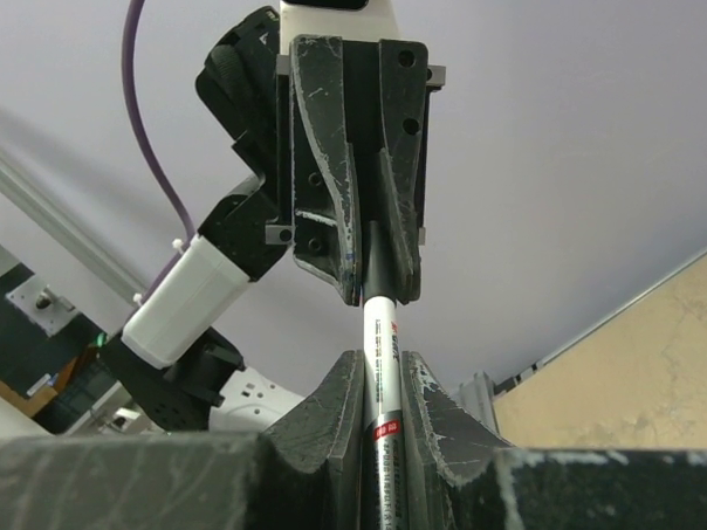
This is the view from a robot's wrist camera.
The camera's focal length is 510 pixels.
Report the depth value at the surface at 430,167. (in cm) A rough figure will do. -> 69 cm
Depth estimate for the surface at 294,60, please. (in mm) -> 220 mm
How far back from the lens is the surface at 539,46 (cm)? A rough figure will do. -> 62 cm
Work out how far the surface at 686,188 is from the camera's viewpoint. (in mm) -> 653 mm
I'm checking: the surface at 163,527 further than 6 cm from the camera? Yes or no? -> No
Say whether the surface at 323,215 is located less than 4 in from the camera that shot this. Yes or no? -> No
